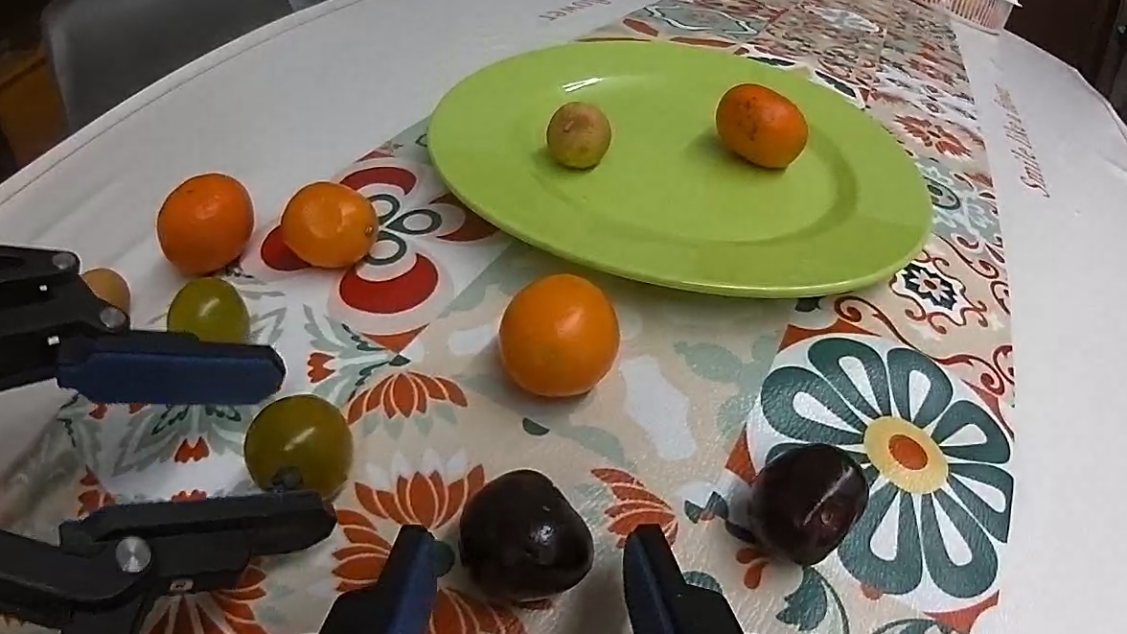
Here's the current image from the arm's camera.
Suppose a tracker confused the two and placed the green round fruit near (300, 437) at the large orange near (561, 320)'s location. In the image, is its error toward the right or left?
right
Turned a quarter turn counterclockwise, would the large orange near (561, 320) sit above the green round fruit near (300, 437) in the picture?
yes
If fog creeps into the image from the top edge, which of the green round fruit near (300, 437) or the large orange near (561, 320) is swallowed first?
the large orange
